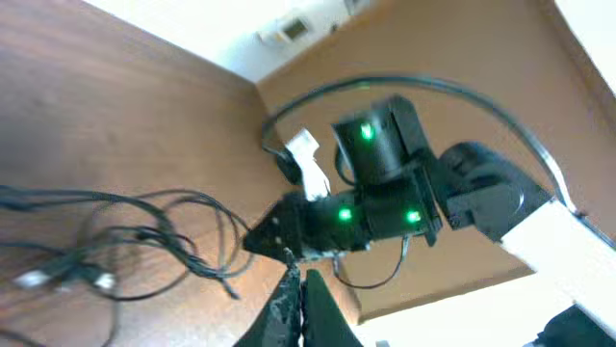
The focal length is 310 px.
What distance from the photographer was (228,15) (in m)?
0.67

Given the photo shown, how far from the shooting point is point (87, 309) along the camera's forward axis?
29.0cm

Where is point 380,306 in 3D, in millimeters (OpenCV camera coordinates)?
(209, 384, 908)

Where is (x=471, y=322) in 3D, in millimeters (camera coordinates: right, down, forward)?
(426, 388, 813)

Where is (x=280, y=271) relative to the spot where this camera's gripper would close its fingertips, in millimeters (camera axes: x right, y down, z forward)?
(-56, 162, 535)

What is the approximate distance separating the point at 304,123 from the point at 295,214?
2.326 ft

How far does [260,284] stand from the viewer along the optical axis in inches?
21.60

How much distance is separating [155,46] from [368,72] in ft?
1.88

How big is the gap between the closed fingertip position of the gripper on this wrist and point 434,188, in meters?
0.20

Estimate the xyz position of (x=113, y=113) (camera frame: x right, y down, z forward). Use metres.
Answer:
(-0.271, -0.084, 0.430)

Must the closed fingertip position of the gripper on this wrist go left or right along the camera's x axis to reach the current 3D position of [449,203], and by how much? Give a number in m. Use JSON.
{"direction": "right", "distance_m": 0.114}

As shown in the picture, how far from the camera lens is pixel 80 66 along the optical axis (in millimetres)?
415

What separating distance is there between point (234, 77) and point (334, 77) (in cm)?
29.8

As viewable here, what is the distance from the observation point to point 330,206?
0.30 metres

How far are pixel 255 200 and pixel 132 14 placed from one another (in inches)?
16.27

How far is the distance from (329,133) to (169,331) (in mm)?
711

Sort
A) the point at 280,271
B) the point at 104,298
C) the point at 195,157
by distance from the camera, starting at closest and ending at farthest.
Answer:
the point at 104,298, the point at 195,157, the point at 280,271

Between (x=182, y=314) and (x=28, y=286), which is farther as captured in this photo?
(x=182, y=314)

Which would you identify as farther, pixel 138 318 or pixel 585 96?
pixel 585 96

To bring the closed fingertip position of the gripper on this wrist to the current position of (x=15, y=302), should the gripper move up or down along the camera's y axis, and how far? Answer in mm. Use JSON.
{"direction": "down", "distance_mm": 69}

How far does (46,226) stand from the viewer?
0.29 meters

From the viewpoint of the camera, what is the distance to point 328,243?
1.004ft

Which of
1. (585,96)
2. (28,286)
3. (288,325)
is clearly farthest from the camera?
(585,96)

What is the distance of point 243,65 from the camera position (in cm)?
89.5

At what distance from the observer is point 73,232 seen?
0.31 m

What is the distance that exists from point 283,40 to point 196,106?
0.35 meters

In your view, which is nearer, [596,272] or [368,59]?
[596,272]
